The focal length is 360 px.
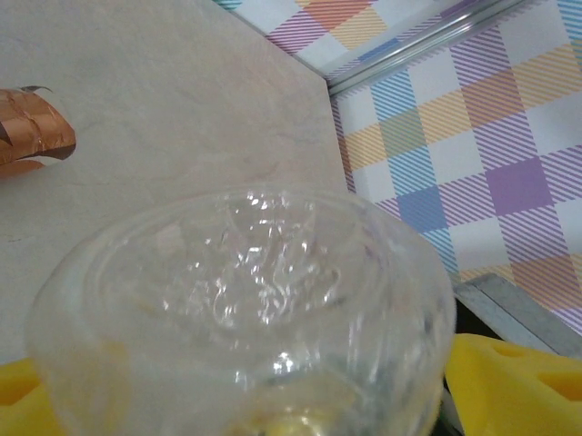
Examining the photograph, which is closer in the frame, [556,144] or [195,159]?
[195,159]

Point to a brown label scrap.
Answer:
[27, 136]

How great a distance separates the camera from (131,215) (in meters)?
0.345

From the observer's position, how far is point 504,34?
0.661 m

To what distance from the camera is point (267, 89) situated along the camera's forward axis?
1.970 feet

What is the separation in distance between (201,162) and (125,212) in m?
0.127

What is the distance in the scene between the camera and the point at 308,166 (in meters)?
0.648

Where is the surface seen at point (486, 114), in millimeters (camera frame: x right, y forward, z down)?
(383, 674, -199)

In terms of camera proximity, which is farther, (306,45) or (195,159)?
(306,45)

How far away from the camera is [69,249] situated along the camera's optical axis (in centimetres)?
29.2

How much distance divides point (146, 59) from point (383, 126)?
0.542 m

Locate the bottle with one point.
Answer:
(245, 291)

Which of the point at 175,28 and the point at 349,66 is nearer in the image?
the point at 175,28

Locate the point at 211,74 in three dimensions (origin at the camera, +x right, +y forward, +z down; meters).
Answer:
(-0.103, 0.492, -0.200)

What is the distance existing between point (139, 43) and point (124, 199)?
19.1cm

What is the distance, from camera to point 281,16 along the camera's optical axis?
60.8 cm

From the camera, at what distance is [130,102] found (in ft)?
1.228

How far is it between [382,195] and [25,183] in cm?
66.1

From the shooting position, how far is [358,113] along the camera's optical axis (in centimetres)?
83.2
